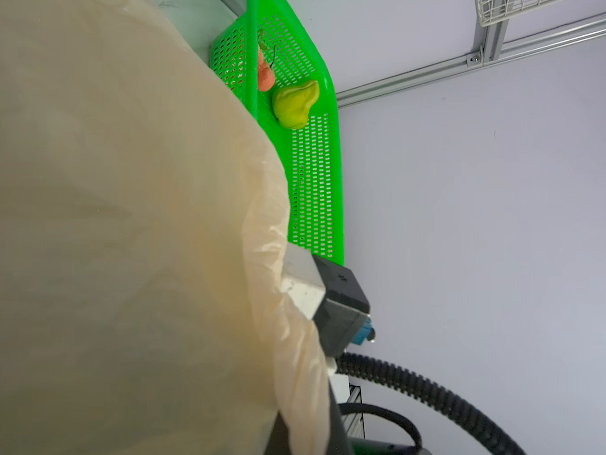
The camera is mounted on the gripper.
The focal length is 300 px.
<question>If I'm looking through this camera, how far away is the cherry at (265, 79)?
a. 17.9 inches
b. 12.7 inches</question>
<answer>a.</answer>
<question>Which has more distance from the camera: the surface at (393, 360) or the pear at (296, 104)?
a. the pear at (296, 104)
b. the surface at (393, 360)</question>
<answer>b.</answer>
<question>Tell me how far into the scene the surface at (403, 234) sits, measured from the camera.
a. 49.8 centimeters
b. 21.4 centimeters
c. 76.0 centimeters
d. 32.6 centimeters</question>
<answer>c.</answer>
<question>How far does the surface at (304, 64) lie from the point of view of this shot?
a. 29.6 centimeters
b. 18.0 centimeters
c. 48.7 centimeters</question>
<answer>c.</answer>
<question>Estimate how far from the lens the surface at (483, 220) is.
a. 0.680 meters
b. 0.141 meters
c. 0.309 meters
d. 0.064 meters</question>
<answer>a.</answer>
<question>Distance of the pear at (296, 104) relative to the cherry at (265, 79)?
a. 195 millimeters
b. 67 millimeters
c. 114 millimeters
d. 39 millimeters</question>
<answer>b.</answer>
